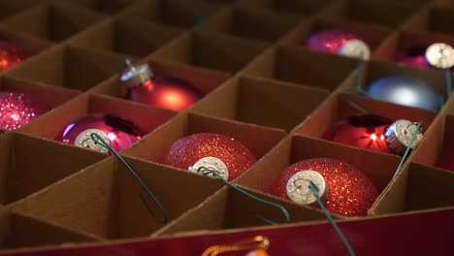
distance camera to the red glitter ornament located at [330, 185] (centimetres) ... 68.5
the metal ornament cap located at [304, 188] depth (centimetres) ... 67.4
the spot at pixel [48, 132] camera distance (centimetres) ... 77.0
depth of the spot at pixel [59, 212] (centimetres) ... 68.1
